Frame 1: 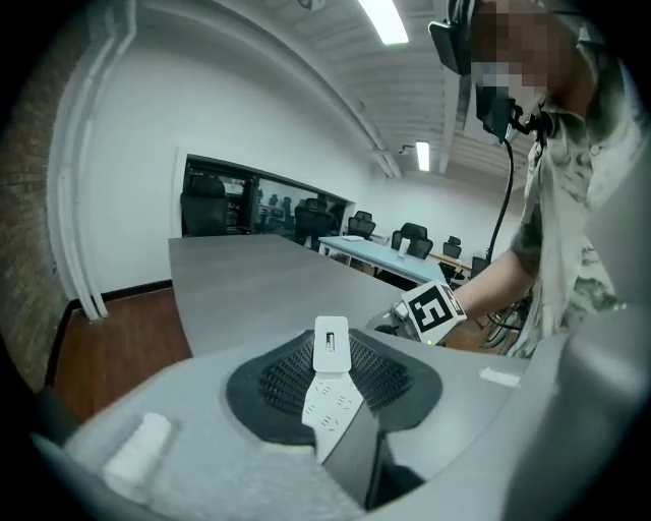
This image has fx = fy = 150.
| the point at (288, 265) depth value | 71.5 cm. |
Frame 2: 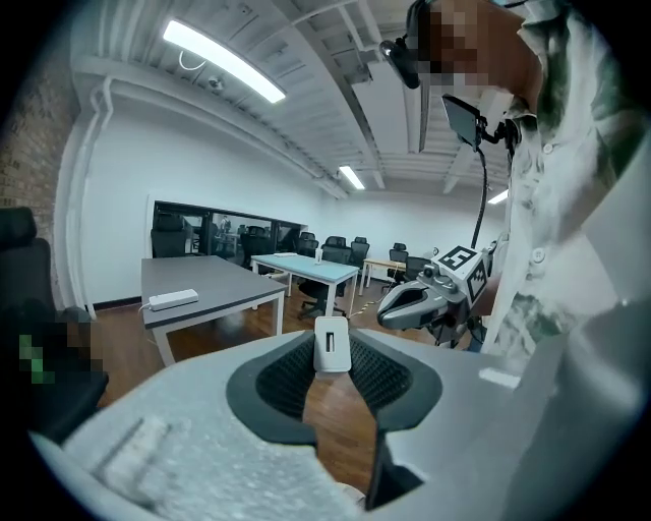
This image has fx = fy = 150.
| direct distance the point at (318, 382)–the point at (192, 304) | 102.8 cm. |
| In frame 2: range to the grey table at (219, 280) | 84.8 cm. |
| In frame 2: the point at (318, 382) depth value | 98.8 cm. |
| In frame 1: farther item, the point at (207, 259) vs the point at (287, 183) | The point at (287, 183). |
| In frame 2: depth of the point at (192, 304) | 52.9 cm. |
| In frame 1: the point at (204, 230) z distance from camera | 118.7 cm. |
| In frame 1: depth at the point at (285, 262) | 73.6 cm. |
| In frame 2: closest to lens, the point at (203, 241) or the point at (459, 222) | The point at (203, 241). |
